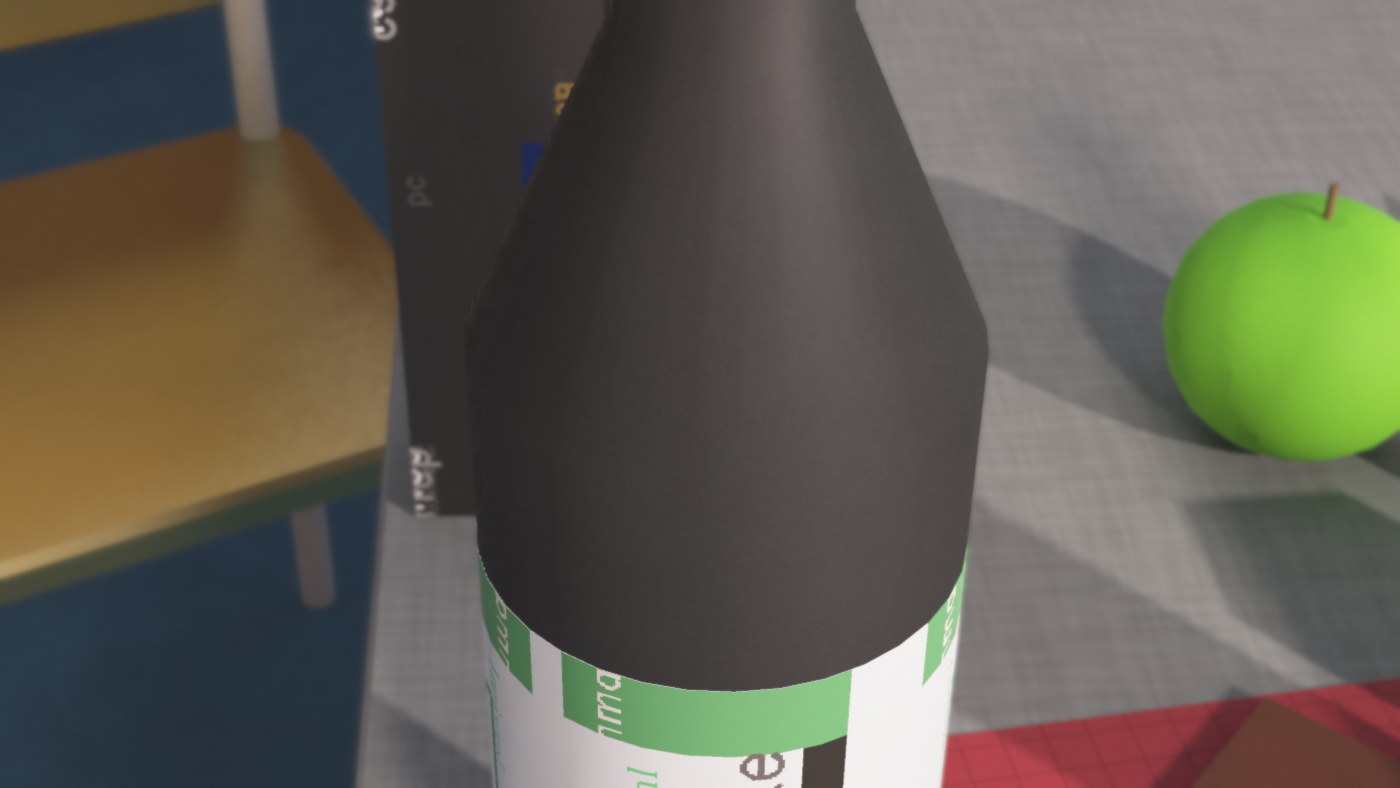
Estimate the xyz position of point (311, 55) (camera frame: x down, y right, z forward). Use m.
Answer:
(-0.421, -0.483, 2.652)

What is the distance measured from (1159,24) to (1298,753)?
0.388 m

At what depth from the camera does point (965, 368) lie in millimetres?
296

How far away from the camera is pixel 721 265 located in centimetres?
27.3

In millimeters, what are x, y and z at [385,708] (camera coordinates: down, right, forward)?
(75, -75, 508)

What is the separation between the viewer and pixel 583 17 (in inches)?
18.86

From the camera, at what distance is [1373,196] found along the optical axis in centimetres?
70.4

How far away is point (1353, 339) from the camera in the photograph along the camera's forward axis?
0.544 meters

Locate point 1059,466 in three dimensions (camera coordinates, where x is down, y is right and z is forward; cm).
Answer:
(2.0, 9.9, 58.6)

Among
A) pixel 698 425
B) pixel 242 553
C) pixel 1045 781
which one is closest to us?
pixel 698 425

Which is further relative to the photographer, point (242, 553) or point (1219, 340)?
point (242, 553)

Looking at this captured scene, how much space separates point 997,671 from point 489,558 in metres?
0.234

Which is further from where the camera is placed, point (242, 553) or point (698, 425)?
point (242, 553)

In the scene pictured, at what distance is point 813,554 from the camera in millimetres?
288

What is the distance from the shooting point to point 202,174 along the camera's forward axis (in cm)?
152.4

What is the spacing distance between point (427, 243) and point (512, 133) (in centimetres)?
3.7

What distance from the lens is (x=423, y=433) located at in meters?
0.548

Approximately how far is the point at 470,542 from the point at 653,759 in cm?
25.3

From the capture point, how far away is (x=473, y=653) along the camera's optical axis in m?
0.524

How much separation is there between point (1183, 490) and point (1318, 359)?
0.055 metres

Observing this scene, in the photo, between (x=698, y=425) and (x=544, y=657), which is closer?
(x=698, y=425)

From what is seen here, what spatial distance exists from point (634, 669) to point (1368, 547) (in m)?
0.318

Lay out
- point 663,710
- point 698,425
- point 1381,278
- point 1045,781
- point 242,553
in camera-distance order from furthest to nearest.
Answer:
point 242,553
point 1381,278
point 1045,781
point 663,710
point 698,425
